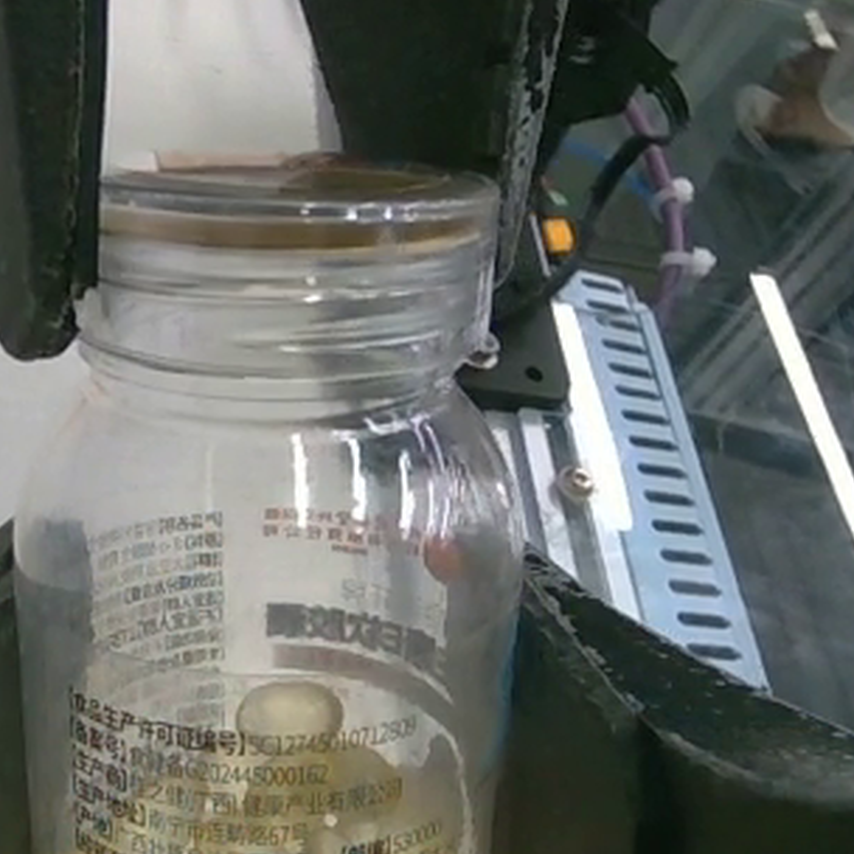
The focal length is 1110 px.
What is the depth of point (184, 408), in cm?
9.4
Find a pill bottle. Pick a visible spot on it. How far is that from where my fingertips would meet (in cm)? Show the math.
Where the fingertips would meet: pixel (268, 541), depth ≈ 14.9 cm
Pill bottle: pixel (271, 549), depth ≈ 9.4 cm
Forward = object depth - fingertip depth = 9.4 - 14.9 = -5.5 cm
Right of the fingertips ≈ 0.0 cm
Down from the fingertips ≈ -0.6 cm
Distance = √(forward² + right² + down²) = √((-5.5)² + 0.0² + (-0.6)²) = 5.5 cm
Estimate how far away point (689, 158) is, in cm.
49.3
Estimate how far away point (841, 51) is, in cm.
59.4
